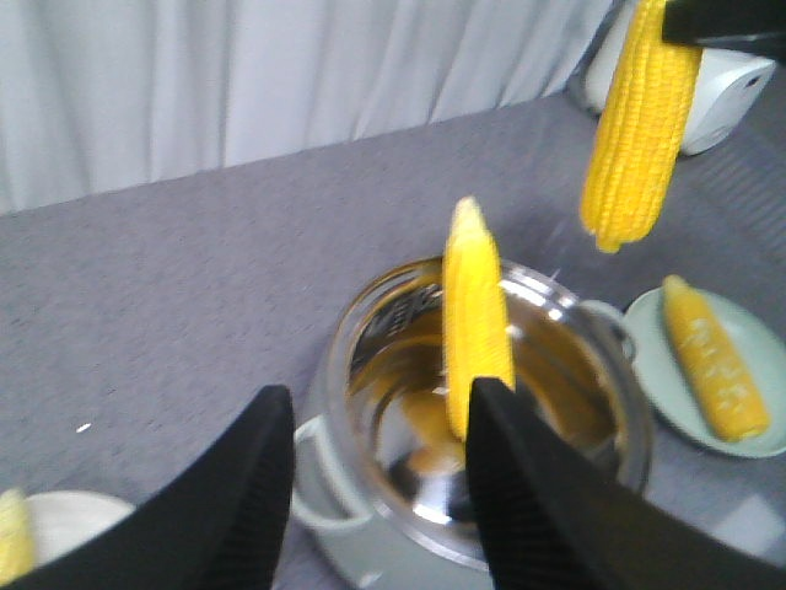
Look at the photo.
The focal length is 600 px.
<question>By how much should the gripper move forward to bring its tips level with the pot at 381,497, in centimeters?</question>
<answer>Approx. 18 centimeters</answer>
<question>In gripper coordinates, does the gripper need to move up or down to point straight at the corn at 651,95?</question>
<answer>Up</answer>
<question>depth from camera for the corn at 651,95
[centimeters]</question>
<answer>Approx. 35 centimeters</answer>
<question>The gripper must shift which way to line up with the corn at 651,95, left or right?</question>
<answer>Right</answer>
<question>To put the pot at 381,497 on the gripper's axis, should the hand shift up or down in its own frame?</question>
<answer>Down</answer>
